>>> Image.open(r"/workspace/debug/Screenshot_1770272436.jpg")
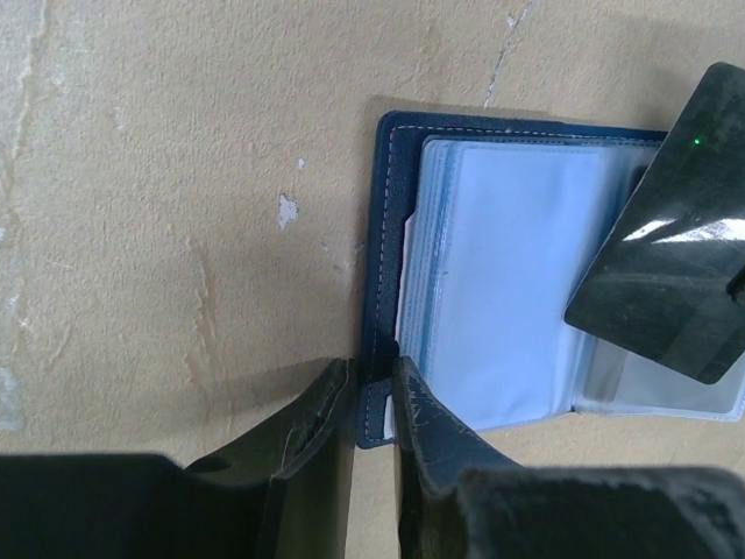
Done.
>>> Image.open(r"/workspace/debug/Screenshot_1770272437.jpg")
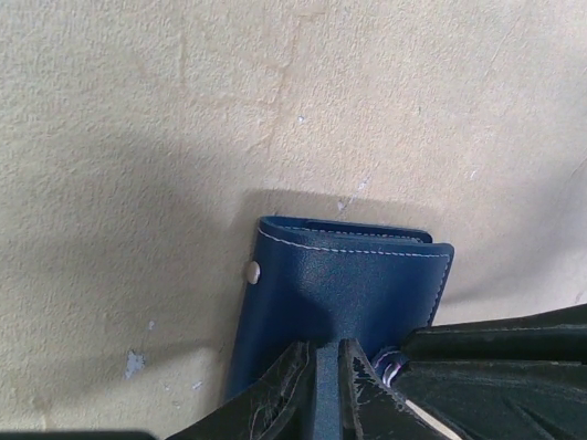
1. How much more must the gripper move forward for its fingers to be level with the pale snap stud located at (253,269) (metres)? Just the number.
0.014
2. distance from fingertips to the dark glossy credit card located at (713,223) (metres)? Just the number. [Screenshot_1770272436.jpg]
0.107
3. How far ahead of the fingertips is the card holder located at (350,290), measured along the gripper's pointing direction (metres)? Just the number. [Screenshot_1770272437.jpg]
0.017
